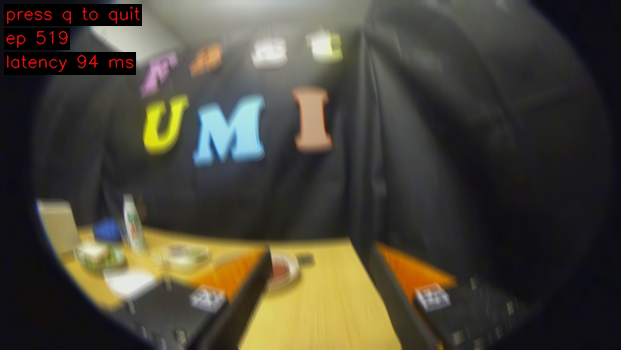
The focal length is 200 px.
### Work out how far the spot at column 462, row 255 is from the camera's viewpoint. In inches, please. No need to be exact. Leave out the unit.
15

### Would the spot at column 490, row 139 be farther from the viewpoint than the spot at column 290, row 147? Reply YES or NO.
NO

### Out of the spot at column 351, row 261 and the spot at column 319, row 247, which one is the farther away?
spot at column 319, row 247

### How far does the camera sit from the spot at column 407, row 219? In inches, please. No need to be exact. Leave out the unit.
25

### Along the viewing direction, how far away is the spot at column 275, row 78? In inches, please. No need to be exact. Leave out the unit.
33

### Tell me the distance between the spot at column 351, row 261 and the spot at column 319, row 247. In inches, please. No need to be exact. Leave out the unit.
6

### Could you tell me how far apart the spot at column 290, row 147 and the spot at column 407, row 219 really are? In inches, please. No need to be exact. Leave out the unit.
22

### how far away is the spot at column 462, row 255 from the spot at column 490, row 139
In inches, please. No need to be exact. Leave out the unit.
15

